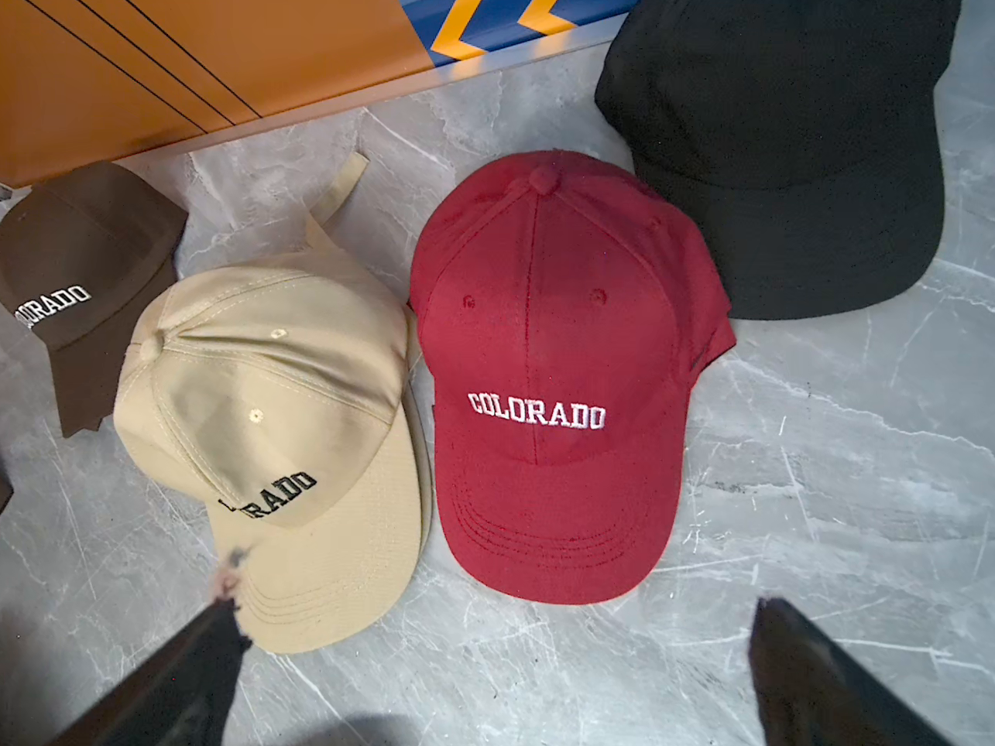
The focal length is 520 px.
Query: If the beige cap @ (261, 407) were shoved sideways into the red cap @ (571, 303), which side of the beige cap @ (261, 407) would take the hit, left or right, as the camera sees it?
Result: right
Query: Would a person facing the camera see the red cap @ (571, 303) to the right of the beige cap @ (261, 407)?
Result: no
